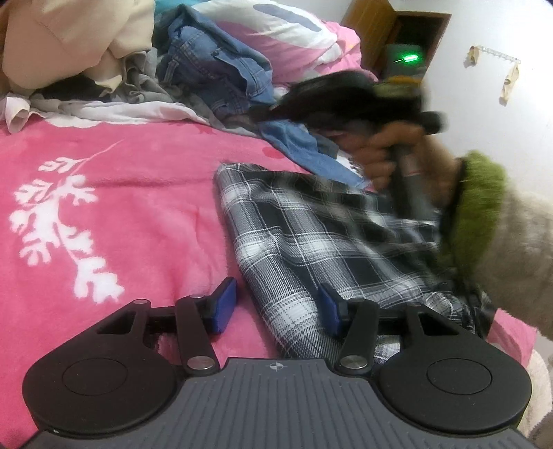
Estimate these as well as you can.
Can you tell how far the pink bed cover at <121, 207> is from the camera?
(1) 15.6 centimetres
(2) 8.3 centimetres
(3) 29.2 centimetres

(1) 15.6 centimetres

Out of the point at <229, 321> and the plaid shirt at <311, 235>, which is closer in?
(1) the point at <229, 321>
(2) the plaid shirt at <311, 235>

(1) the point at <229, 321>

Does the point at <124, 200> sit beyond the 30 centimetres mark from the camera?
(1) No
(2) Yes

(1) No

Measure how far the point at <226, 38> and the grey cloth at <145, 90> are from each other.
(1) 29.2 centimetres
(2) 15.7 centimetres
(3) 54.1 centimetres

(2) 15.7 centimetres

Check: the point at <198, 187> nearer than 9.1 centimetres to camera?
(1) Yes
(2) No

(2) No

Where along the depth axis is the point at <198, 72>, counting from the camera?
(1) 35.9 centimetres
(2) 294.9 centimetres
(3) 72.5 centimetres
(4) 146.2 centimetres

(1) 35.9 centimetres

